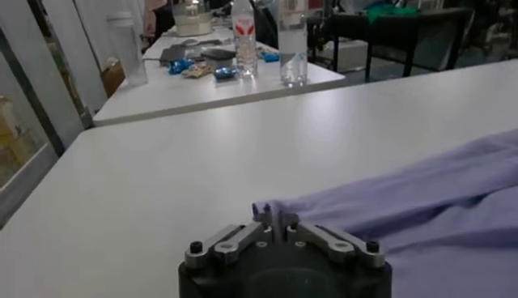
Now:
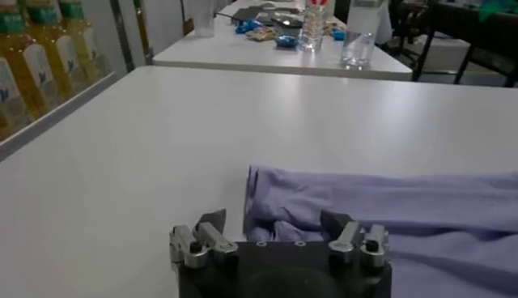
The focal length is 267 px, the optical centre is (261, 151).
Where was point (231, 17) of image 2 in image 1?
[159, 60]
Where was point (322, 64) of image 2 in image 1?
[265, 87]
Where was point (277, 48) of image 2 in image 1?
[217, 81]
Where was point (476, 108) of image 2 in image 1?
[407, 97]
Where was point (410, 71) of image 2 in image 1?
[344, 77]
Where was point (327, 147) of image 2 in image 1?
[309, 165]
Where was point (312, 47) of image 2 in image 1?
[249, 73]
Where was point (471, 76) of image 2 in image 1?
[376, 68]
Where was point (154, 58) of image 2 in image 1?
[95, 118]
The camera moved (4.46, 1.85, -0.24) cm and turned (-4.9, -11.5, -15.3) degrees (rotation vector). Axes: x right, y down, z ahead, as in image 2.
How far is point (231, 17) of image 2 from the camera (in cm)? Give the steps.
Match in image 1: (159, 60)
Lens distortion: small
Corrected for the turn = (159, 60) rotated by (4.9, 11.5, 15.3) degrees = (243, 22)
Parallax in x = 243 - 231 = 12 px
Pixels from centre = 243 - 261 = -18 px
Depth = (focal length * move right - pixels from centre * move ahead) / parallax = (267 * 4.46 - (-18) * (-0.24)) / 12 = (1190.82 - 4.32) / 12 = 1186.5 / 12 = 98.9 cm
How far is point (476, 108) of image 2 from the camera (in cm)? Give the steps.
Match in image 1: (407, 97)
Lens distortion: small
Corrected for the turn = (407, 97) rotated by (4.9, 11.5, 15.3) degrees = (504, 118)
Parallax in x = 504 - 476 = 28 px
Pixels from centre = 504 - 261 = 243 px
Depth = (focal length * move right - pixels from centre * move ahead) / parallax = (267 * 4.46 - 243 * (-0.24)) / 28 = (1190.82 - (-58.32)) / 28 = 1249.14 / 28 = 44.6 cm
